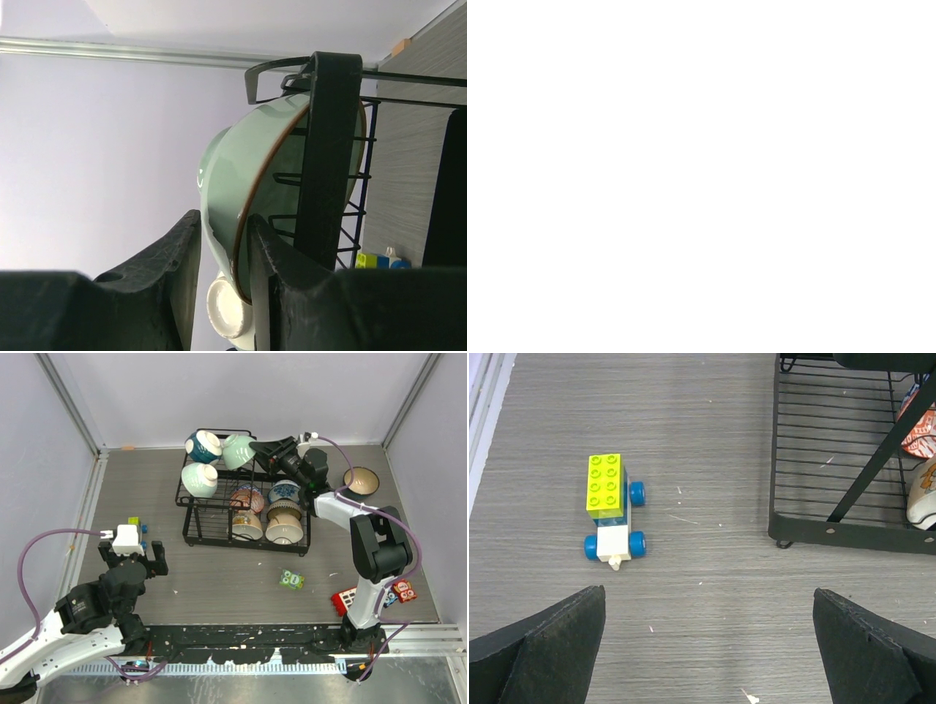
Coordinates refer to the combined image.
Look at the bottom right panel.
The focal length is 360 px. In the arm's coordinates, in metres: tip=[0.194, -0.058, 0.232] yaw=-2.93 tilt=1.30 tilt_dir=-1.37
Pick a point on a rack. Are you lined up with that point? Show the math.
Rack: at (894, 533)
Spot straight below the gripper: (706, 666)
Offset right in the image ≈ 0.179 m
Offset up in the image ≈ 0.114 m
Image right, in the arm's axes = (cos(yaw), sin(yaw)) = (cos(-2.93), sin(-2.93)) = (-0.978, -0.210)
Image up, in the arm's axes = (-sin(yaw), cos(yaw)) = (0.210, -0.978)
Move = offset right × image right + offset up × image up = 0.179 × (-0.978, -0.210) + 0.114 × (0.210, -0.978) = (-0.151, -0.149) m
Target = tip + move = (0.194, -0.058) + (-0.151, -0.149) = (0.043, -0.207) m
Distance to move = √((-0.151)² + (-0.149)²) = 0.212 m
Lined up (within 0.02 m)? 0.212 ≥ 0.02, so no
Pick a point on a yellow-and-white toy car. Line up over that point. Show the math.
Yellow-and-white toy car: at (612, 507)
Spot straight below the gripper: (706, 666)
Offset right in the image ≈ -0.092 m
Offset up in the image ≈ 0.138 m
Image right, in the arm's axes = (cos(yaw), sin(yaw)) = (cos(-2.93), sin(-2.93)) = (-0.978, -0.210)
Image up, in the arm's axes = (-sin(yaw), cos(yaw)) = (0.210, -0.978)
Move = offset right × image right + offset up × image up = -0.092 × (-0.978, -0.210) + 0.138 × (0.210, -0.978) = (0.119, -0.116) m
Target = tip + move = (0.194, -0.058) + (0.119, -0.116) = (0.313, -0.174) m
Distance to move = √(0.119² + (-0.116)²) = 0.166 m
Lined up before the move (within 0.02 m)? 0.166 ≥ 0.02, so no
